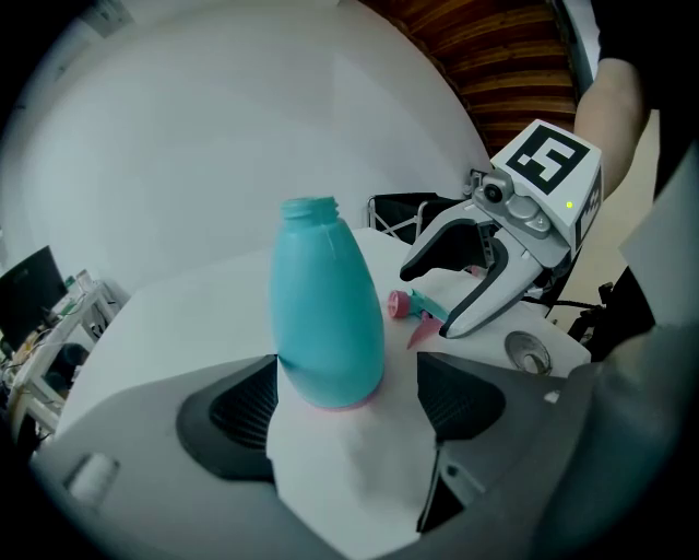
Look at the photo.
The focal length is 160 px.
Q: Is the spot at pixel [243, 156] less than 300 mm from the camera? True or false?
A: False.
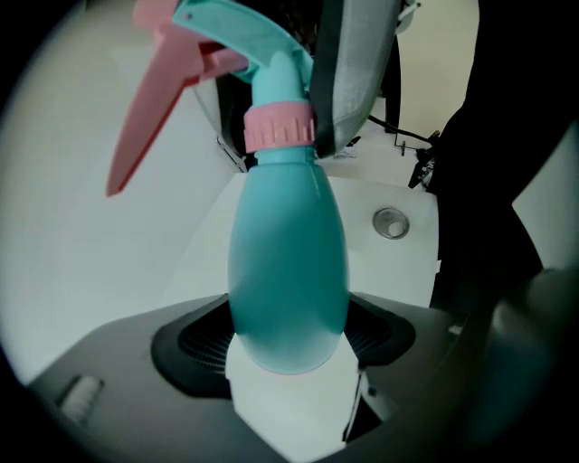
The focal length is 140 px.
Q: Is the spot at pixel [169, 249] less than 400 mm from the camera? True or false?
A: False.
